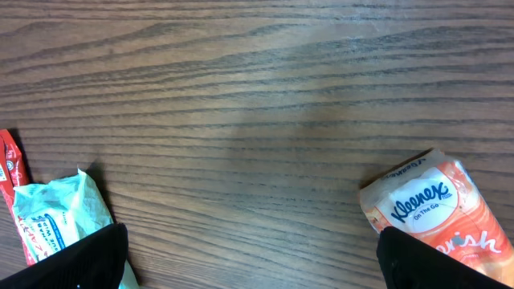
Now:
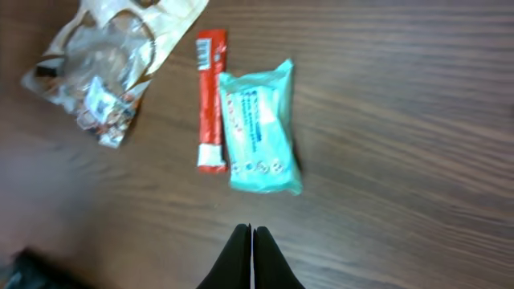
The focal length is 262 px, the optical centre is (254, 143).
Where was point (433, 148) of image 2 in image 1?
[279, 248]
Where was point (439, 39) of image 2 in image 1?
[251, 116]
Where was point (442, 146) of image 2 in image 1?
[289, 245]
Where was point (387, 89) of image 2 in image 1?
[210, 183]
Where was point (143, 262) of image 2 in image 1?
out of view
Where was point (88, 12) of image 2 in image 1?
out of view
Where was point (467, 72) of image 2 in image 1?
[292, 155]
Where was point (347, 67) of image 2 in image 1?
[158, 161]
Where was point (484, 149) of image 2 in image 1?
[335, 245]
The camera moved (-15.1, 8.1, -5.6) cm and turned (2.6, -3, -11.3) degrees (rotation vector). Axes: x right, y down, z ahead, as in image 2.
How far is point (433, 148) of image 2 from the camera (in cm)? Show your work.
Match in image 1: (279, 248)
Lens distortion: small
With the camera's turn undone = (279, 248) rotated by (-2.6, 3, 11.3) degrees = (271, 267)
Parallax in x = 271 - 433 = -162 px
Pixels from centre = 271 - 254 = 17 px
Depth = (focal length * move right - pixels from centre * move ahead) / parallax = (262 * (-15.1) - 17 * (-5.6)) / (-162) = (-3956.2 - (-95.2)) / (-162) = -3861 / (-162) = 23.8 cm
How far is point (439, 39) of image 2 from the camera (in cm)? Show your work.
Match in image 1: (251, 116)
Lens distortion: small
With the camera's turn undone = (251, 116) rotated by (-2.6, 3, 11.3) degrees = (269, 129)
Parallax in x = 269 - 439 = -170 px
Pixels from centre = 269 - 254 = 15 px
Depth = (focal length * move right - pixels from centre * move ahead) / parallax = (262 * (-15.1) - 15 * (-5.6)) / (-170) = (-3956.2 - (-84)) / (-170) = -3872.2 / (-170) = 22.8 cm
